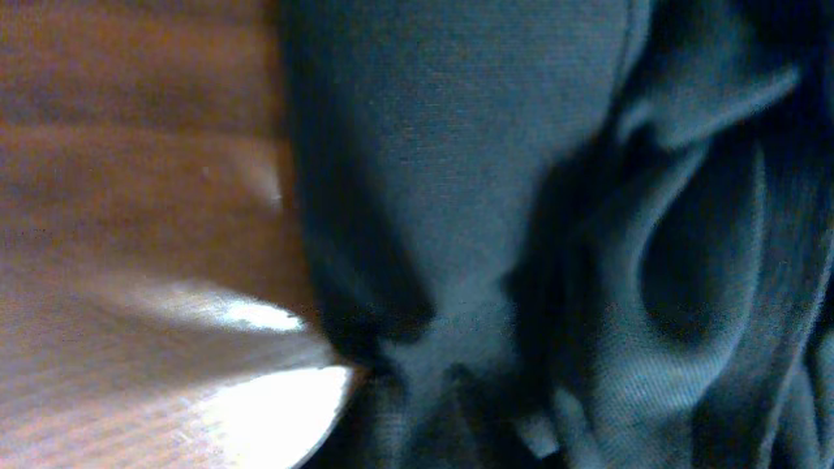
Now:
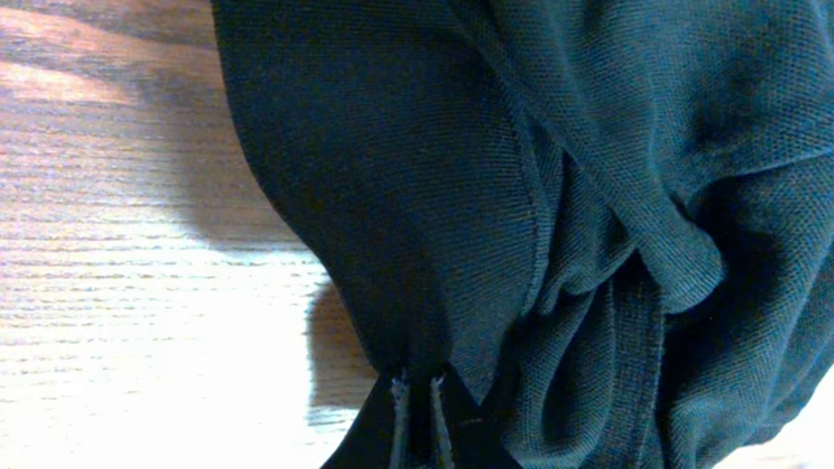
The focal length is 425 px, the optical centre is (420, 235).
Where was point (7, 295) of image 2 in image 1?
out of view
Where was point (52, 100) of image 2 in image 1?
out of view
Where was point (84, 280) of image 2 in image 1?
out of view
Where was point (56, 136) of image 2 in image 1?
out of view
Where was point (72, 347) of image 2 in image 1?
out of view
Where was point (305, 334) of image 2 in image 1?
out of view
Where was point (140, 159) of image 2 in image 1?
out of view
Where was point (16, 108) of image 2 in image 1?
out of view
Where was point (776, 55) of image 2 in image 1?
out of view
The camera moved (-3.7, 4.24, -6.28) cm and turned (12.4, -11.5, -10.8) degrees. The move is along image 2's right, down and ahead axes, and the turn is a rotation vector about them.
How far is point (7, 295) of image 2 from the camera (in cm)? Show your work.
Match in image 1: out of view, so can't triangulate
Estimated depth ≈ 11.9 cm
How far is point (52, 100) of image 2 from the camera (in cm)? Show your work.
Match in image 1: out of view, so can't triangulate
Estimated depth ≈ 10.9 cm
